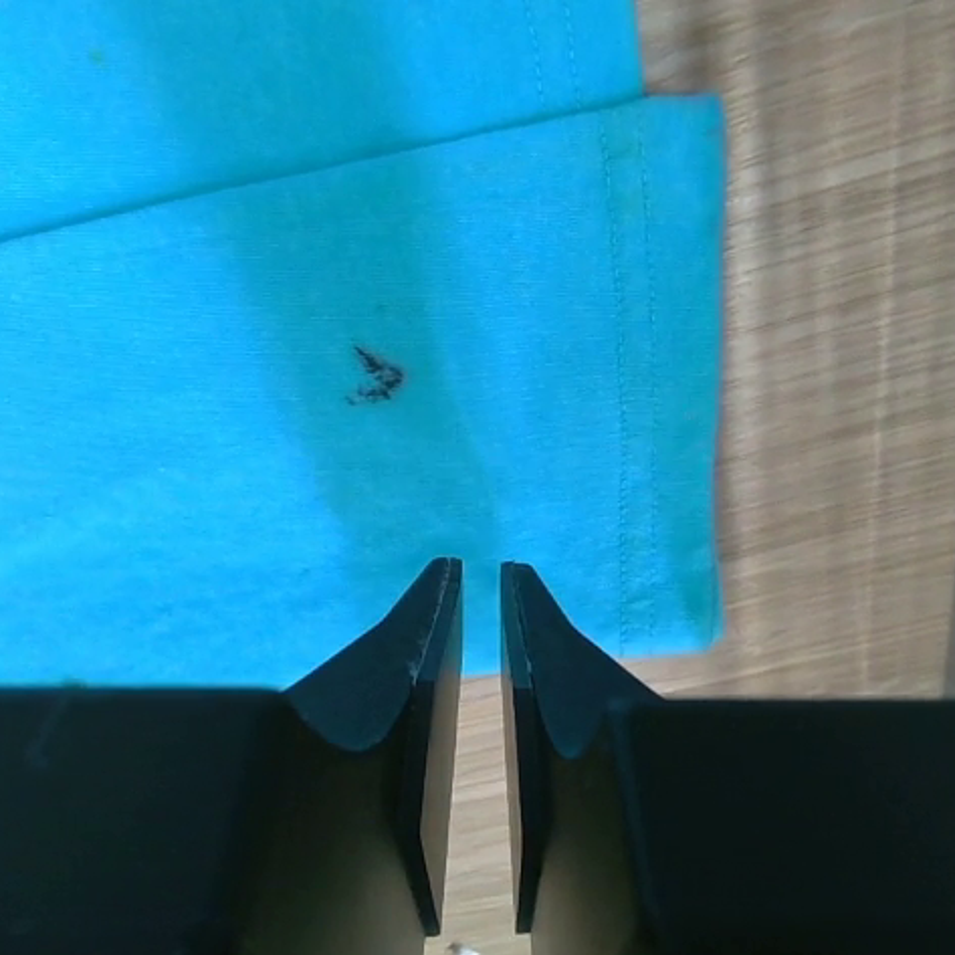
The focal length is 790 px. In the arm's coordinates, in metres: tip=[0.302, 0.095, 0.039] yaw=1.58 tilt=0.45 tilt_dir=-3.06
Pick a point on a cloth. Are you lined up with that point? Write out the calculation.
Cloth: at (162, 443)
Going straight down, the gripper lands at: (484, 517)
Error right in the picture ≈ -0.069 m
Error up in the picture ≈ 0.017 m
Picture right, in the arm's axes = (cos(yaw), sin(yaw)) = (cos(1.58), sin(1.58)) = (-0.009, 1.000)
Picture up, in the arm's axes = (-sin(yaw), cos(yaw)) = (-1.000, -0.009)
Move = error right × picture right + error up × picture up = -0.069 × (-0.009, 1.000) + 0.017 × (-1.000, -0.009) = (-0.016, -0.069) m
Target = tip + move = (0.302, 0.095) + (-0.016, -0.069) = (0.286, 0.026) m
Distance to move = √((-0.016)² + (-0.069)²) = 0.071 m
Lined up (within 0.02 m)? 0.071 ≥ 0.02, so no
